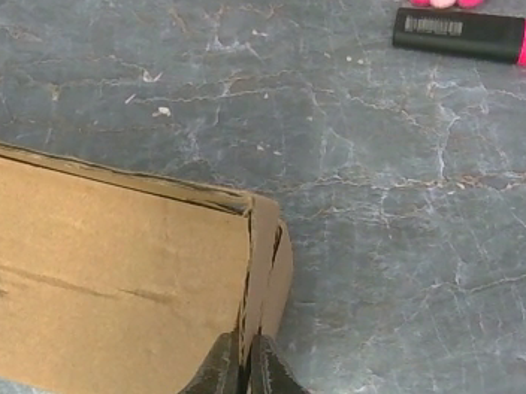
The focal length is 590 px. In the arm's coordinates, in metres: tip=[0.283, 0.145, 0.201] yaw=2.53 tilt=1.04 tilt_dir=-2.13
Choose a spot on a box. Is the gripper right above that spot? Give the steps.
Box: at (81, 281)
Spot straight below the gripper: (276, 359)
Error right in the image ≈ -0.047 m
Error up in the image ≈ 0.018 m
Image right, in the arm's axes = (cos(yaw), sin(yaw)) = (cos(2.53), sin(2.53)) = (-0.819, 0.574)
Image up, in the arm's axes = (-sin(yaw), cos(yaw)) = (-0.574, -0.819)
Move = error right · image right + error up · image up = -0.047 · (-0.819, 0.574) + 0.018 · (-0.574, -0.819) = (0.028, -0.042) m
Target = tip + move = (0.283, 0.145) + (0.028, -0.042) = (0.311, 0.103) m
Length of the move = √(0.028² + (-0.042)²) = 0.050 m
Lined up (within 0.02 m)? 0.050 ≥ 0.02, so no
